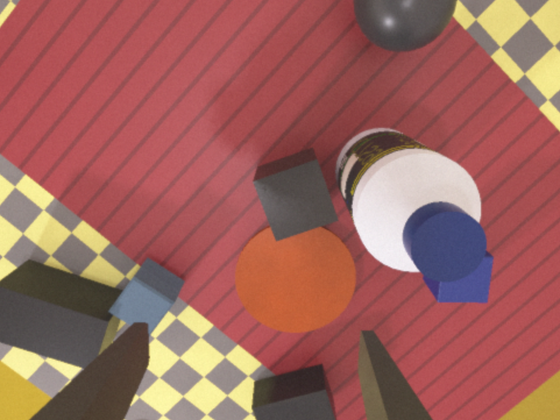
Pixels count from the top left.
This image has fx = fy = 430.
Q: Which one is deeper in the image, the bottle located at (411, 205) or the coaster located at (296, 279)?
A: coaster
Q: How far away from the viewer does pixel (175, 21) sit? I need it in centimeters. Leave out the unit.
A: 26
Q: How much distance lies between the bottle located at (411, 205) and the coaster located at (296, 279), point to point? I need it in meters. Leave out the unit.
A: 0.15
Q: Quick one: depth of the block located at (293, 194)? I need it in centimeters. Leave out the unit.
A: 26
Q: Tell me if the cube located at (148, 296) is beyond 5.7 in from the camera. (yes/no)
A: Yes.
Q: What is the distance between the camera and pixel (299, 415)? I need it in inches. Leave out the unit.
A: 13
